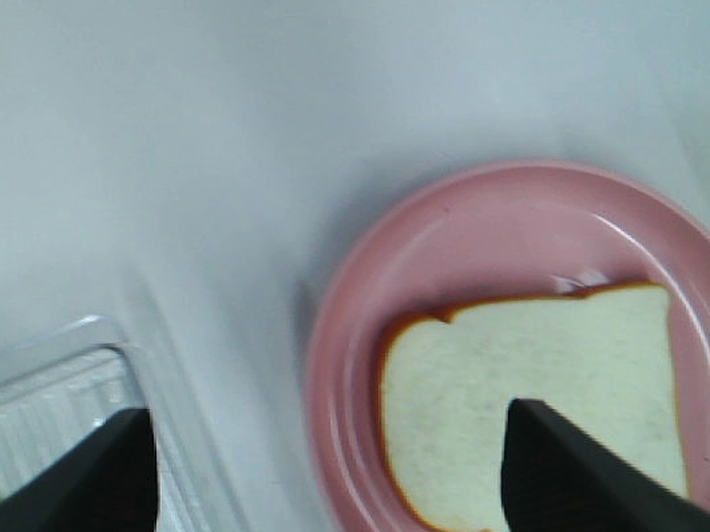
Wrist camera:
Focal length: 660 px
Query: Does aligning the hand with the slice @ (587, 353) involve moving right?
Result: Yes
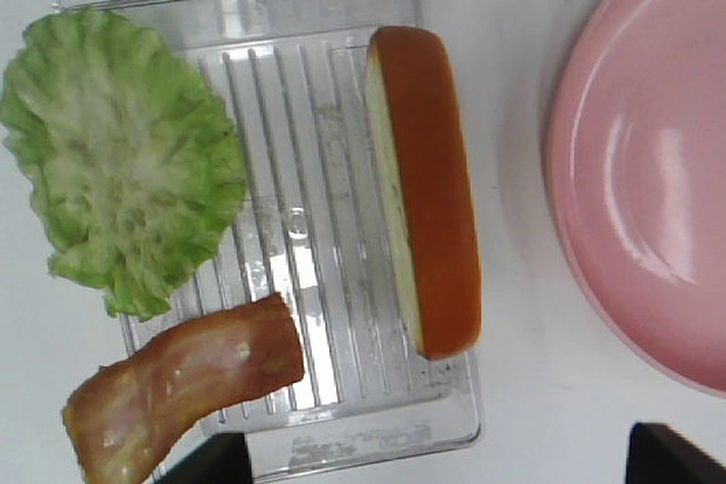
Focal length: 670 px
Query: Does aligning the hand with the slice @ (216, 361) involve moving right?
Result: No
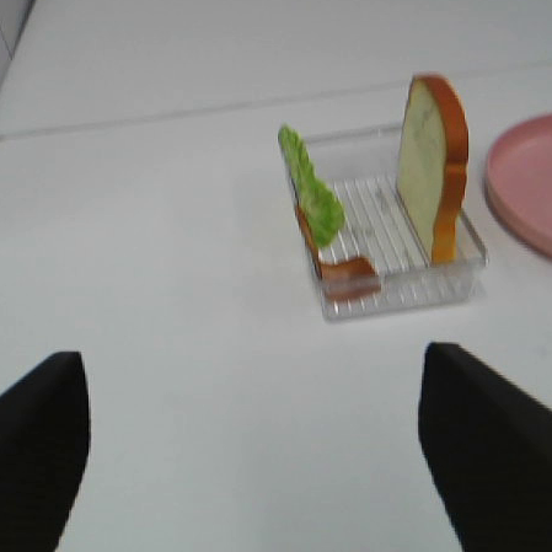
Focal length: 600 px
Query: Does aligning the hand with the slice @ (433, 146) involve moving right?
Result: Yes
